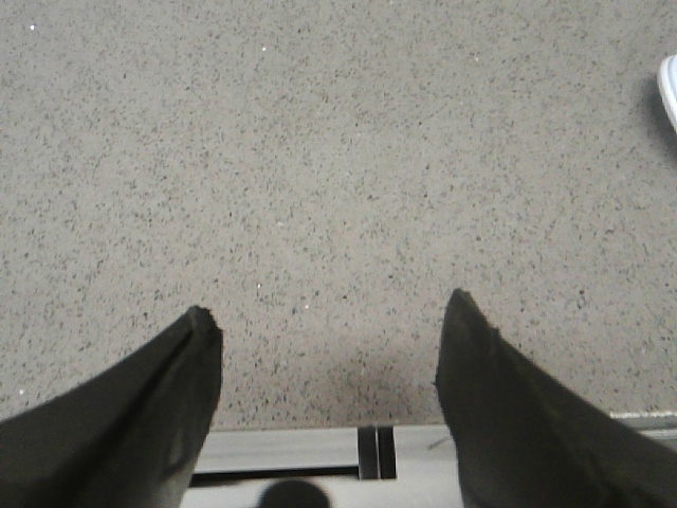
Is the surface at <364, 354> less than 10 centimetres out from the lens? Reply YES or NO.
NO
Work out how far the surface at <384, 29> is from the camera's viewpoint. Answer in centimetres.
Estimated at 37.3 centimetres.
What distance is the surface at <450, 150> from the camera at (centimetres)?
That's 32.6 centimetres.
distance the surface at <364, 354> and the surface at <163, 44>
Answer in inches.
Best guess: 10.6 inches.
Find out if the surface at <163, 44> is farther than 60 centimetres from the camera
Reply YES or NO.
NO
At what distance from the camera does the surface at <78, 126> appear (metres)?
It's roughly 0.357 metres from the lens.
